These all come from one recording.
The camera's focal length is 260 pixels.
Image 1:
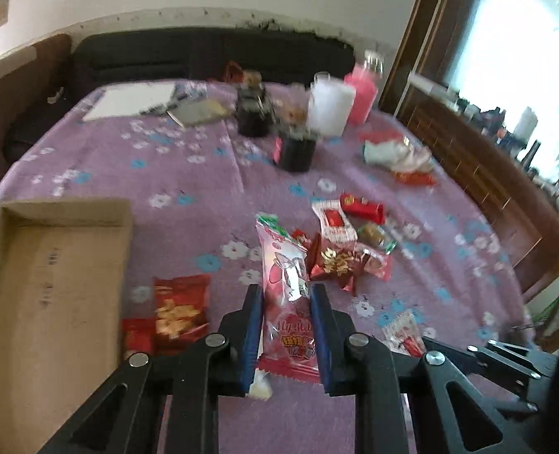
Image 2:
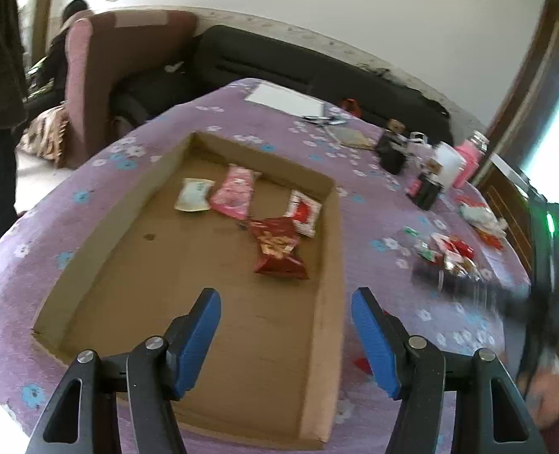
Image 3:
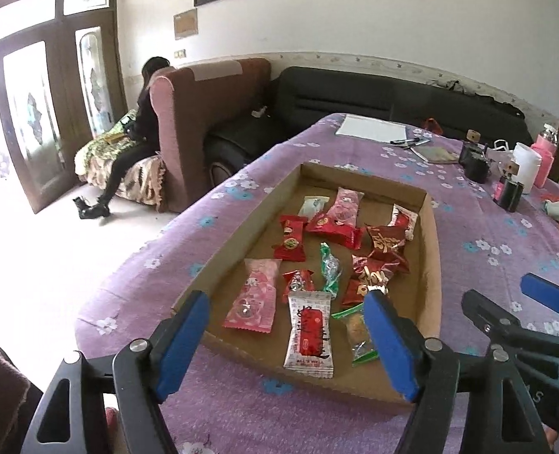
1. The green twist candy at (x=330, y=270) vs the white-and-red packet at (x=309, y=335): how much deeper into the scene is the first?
about 4.7 cm
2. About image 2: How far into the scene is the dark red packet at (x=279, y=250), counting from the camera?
about 22.7 cm
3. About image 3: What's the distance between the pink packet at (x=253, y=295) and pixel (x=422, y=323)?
about 15.4 cm
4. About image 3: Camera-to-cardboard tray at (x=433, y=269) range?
about 22.1 cm
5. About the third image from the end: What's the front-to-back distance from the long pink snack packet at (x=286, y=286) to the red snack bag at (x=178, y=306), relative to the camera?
about 5.6 cm
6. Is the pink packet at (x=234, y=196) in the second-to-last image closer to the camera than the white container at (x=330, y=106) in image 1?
yes
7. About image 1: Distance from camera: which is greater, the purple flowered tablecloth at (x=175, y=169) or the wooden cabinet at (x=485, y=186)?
the wooden cabinet
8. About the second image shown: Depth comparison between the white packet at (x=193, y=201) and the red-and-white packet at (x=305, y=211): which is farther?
the red-and-white packet
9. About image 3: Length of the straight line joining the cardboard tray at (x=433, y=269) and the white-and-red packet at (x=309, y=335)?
about 14.1 cm
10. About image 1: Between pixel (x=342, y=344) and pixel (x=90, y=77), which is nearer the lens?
pixel (x=342, y=344)
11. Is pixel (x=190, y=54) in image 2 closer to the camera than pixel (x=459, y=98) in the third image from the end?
no
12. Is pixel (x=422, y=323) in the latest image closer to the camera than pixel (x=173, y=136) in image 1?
yes
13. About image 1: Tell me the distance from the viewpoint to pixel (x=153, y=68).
about 108.3 cm
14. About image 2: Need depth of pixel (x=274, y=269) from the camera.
about 22.3 cm
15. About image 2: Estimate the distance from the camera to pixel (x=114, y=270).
about 18.2 cm
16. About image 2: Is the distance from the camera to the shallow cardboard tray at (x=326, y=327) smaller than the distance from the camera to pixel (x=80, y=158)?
yes
